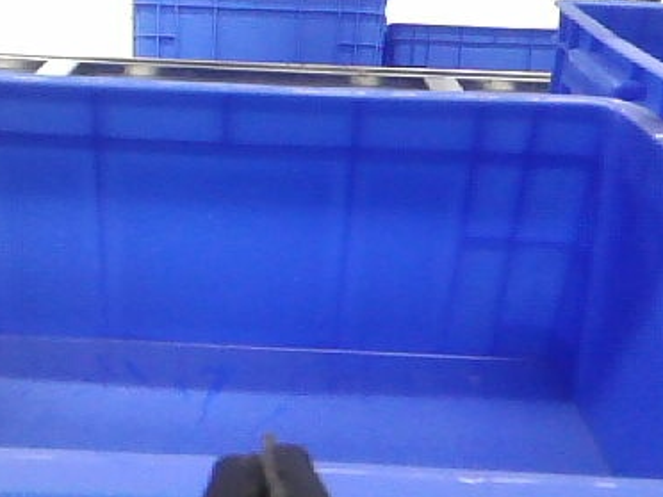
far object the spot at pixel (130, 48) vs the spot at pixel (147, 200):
spot at pixel (130, 48)
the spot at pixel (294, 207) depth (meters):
0.488
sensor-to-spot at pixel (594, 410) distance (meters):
0.476
